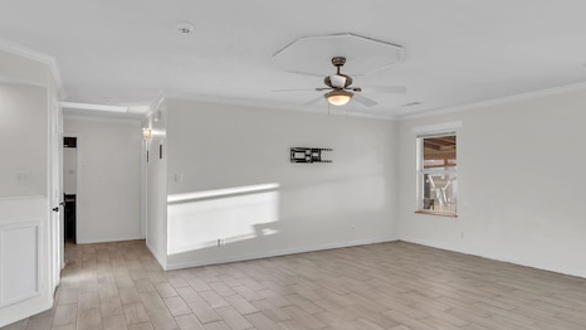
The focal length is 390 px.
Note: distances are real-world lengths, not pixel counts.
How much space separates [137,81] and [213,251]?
252 cm

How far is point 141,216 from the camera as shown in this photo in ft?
26.8

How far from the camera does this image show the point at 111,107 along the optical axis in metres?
6.86

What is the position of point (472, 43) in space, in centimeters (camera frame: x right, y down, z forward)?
(158, -107, 338)

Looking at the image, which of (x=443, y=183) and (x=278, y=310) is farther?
(x=443, y=183)

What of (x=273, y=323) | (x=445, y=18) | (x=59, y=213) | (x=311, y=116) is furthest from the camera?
(x=311, y=116)

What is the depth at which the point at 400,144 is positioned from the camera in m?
7.64

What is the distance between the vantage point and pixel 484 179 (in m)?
5.94

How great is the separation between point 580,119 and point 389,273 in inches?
122

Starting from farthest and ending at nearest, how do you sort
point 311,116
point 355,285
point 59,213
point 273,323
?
point 311,116
point 59,213
point 355,285
point 273,323

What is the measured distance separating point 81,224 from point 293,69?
5676mm

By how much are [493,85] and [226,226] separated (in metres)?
4.17

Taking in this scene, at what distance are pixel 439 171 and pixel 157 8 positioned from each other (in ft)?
18.1

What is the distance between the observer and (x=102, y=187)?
788 cm

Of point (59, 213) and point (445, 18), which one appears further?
point (59, 213)

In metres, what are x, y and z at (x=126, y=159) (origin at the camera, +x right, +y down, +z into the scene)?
(-3.26, -0.10, 8.09)

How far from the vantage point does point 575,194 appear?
4738 millimetres

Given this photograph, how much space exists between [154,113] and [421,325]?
528 centimetres

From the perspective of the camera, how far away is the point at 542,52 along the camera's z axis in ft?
11.6

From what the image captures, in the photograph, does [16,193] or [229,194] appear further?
[229,194]

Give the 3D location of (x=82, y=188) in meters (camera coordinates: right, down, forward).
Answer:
(-3.92, 0.45, 7.73)

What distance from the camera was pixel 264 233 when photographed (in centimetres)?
624

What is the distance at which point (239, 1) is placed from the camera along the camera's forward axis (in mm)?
2707
